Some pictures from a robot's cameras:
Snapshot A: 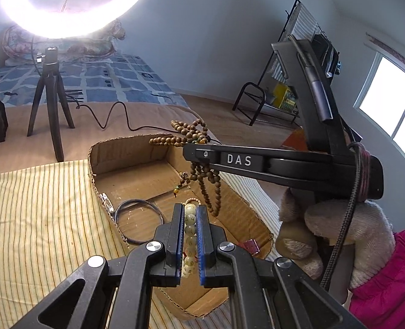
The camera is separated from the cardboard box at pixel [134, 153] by 30.4 cm.
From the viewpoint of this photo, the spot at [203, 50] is 158.5 cm away.
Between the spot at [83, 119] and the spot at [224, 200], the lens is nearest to the spot at [224, 200].
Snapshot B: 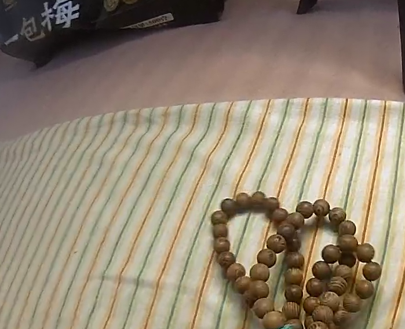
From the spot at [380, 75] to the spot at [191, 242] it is 14.0 cm.
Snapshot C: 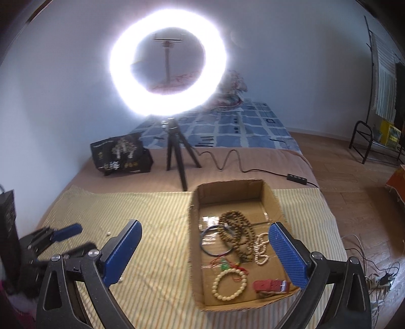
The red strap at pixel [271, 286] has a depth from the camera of 16.7 cm.
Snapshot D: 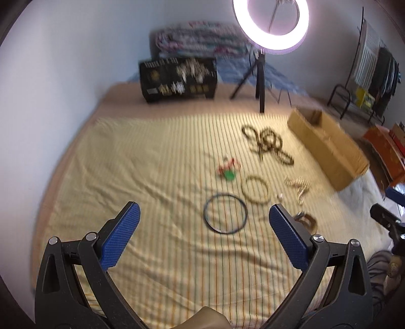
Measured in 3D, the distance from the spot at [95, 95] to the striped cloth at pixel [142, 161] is 37.1 cm.
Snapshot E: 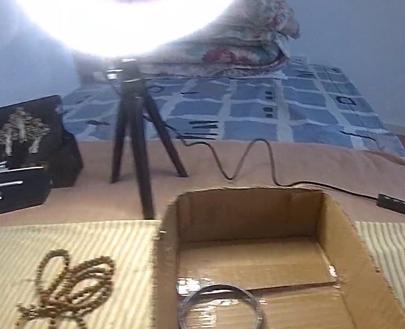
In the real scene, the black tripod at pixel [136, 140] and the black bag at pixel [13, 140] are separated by 22.7 cm, point to point.
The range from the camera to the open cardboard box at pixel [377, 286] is 23.8 cm.
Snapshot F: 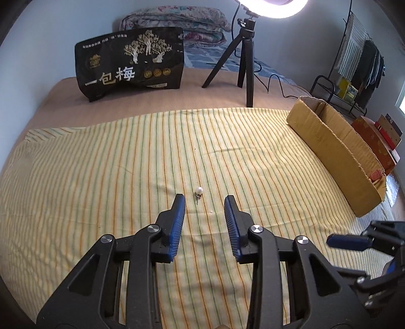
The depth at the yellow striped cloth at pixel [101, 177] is 15.2 cm.
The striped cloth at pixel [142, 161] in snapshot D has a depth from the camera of 28.8 cm.
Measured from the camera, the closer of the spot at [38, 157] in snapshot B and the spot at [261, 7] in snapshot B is the spot at [38, 157] in snapshot B.
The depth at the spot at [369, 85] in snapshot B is 17.9 cm.
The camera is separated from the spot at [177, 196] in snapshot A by 31.0 cm.
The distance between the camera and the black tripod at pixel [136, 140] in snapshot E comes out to 43.0 cm.
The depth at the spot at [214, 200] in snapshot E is 35.2 cm.
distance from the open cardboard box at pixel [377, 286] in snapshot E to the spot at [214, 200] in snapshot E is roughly 18.0 cm
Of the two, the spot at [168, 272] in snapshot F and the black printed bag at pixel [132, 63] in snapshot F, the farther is the black printed bag at pixel [132, 63] in snapshot F.
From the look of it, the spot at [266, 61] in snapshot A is 198.5 cm from the camera.
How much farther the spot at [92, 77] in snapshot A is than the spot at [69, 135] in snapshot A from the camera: 32.0 cm.
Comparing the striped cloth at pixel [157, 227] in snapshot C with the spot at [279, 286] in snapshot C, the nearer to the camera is the spot at [279, 286] in snapshot C.
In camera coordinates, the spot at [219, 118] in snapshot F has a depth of 25.7 cm.
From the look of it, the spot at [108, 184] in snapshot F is 14.9 cm from the camera.
